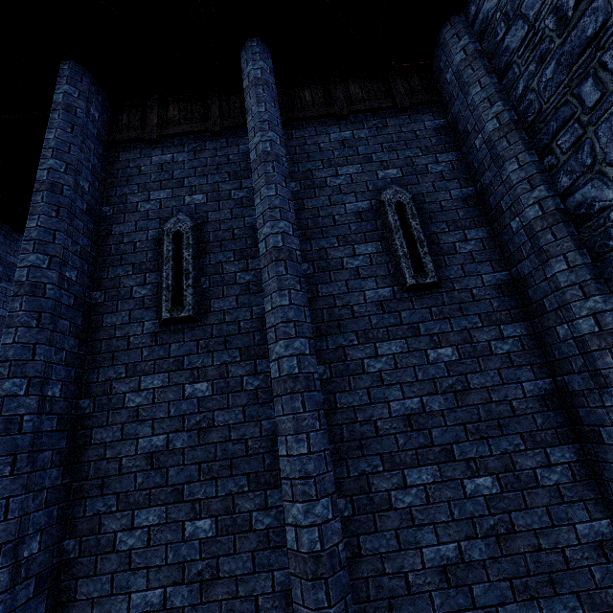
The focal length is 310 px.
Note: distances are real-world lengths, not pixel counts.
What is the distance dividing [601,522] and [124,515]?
522 centimetres

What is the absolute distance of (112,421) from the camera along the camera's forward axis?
3799mm

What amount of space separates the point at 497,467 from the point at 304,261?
3.49 metres

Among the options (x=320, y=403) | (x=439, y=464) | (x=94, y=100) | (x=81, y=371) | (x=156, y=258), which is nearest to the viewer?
(x=320, y=403)

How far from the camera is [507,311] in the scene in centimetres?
413

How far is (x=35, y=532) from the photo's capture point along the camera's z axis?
10.1ft

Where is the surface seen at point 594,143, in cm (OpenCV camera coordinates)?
(308, -175, 328)

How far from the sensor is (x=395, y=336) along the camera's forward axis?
4.06m

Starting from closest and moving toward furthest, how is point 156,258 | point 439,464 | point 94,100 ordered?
1. point 439,464
2. point 156,258
3. point 94,100

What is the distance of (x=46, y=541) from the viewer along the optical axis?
125 inches

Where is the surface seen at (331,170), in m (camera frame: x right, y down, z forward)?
(0.42, -2.25, 5.06)

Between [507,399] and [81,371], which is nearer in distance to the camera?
[507,399]

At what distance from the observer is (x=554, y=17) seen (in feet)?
11.6

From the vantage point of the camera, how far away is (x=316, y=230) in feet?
15.3

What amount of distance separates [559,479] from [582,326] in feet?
5.70

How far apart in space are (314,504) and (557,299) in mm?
3553

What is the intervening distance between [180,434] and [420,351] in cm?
318

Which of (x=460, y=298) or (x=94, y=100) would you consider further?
(x=94, y=100)

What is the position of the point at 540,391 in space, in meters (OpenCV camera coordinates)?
(2.88, 1.04, 3.77)

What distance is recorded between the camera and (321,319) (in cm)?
417

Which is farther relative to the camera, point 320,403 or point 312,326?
point 312,326

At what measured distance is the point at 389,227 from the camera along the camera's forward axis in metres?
4.57

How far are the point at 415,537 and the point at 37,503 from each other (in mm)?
3951
